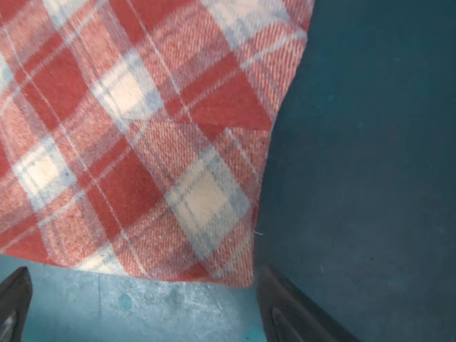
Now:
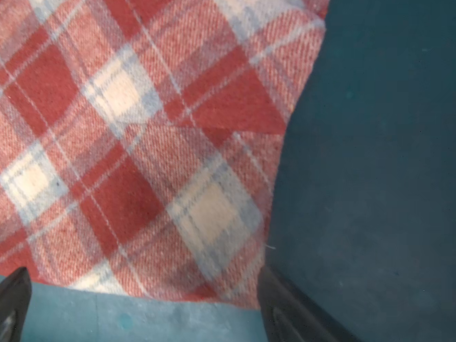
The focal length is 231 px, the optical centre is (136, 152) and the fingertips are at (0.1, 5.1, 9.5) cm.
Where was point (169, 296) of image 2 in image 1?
[166, 276]
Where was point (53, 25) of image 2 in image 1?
[67, 31]
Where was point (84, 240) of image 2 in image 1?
[89, 225]
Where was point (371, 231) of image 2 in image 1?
[349, 220]
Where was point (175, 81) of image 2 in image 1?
[175, 82]
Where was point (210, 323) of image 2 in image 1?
[203, 304]
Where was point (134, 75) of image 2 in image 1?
[138, 76]
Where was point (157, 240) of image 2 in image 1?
[156, 225]
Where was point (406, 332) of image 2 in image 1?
[381, 313]
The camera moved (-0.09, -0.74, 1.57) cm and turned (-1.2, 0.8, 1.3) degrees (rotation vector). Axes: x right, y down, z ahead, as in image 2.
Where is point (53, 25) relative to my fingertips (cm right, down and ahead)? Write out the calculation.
Same point in image 1: (67, 31)
Lens distortion: small
With the camera's turn undone = (67, 31) rotated by (1.2, -0.8, -1.3) degrees = (60, 26)
Parallax in x = 60 − 53 = 7 px, too small to triangulate
Depth by eye ≈ 15.3 cm
Right of the camera ≈ -5.5 cm
Down from the camera ≈ -7.9 cm
Offset = (right, down, depth) − fingertips = (-5.5, -7.9, 15.3) − (0.1, 5.1, 9.5) = (-5.6, -13.0, 5.8) cm
Would the fingertips close on that exact spot? no
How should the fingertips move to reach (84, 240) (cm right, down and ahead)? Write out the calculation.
Same point in image 1: (89, 225)
Lens distortion: small
With the camera's turn undone = (89, 225) rotated by (1.2, -0.8, -1.3) degrees = (88, 221)
Parallax in y = 221 − 240 = -19 px
Pixels from centre = 221 − 152 = 69 px
Depth = (focal length × move down − pixels from centre × move ahead) ÷ parallax = (231 × (-0.74) − 69 × 1.57) ÷ (-19) = (-170.94 − 108.33) ÷ (-19) = -279.27 ÷ (-19) = 14.7 cm
Right of the camera ≈ -3.3 cm
Down from the camera ≈ 5.3 cm
Offset = (right, down, depth) − fingertips = (-3.3, 5.3, 14.7) − (0.1, 5.1, 9.5) = (-3.4, 0.2, 5.2) cm
Would the fingertips close on that exact spot? no
